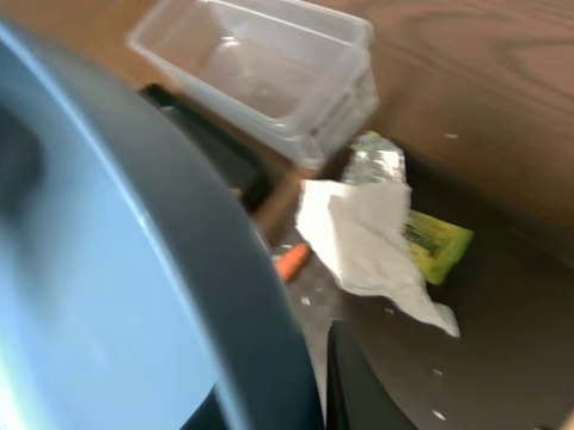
measured depth of the spot at pixel (344, 258):
34.2 cm.
farther item, the spot at pixel (367, 298) vs the spot at pixel (233, 169):
The spot at pixel (233, 169).
more distant: the spot at pixel (159, 93) or the spot at pixel (458, 111):
The spot at pixel (159, 93).
